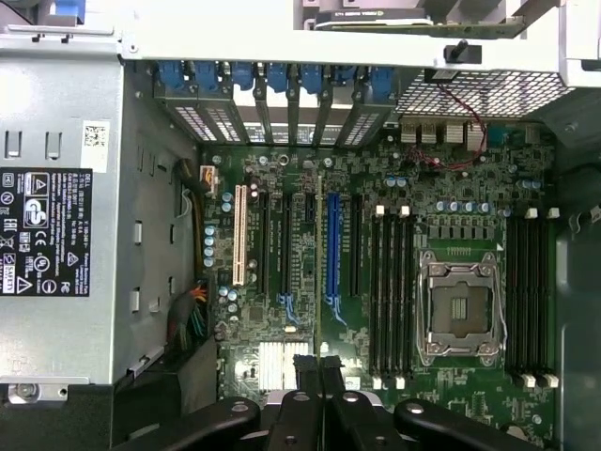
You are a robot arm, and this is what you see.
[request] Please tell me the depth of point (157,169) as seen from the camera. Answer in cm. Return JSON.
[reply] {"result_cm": 23.9}
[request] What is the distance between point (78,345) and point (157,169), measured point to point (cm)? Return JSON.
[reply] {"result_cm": 11.3}
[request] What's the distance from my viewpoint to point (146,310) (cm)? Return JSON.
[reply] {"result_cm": 22.6}
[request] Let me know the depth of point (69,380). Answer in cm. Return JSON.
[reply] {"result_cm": 18.2}
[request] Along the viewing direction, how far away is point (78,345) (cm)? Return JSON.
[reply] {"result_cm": 18.2}
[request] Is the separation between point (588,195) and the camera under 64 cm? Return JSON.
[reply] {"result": true}
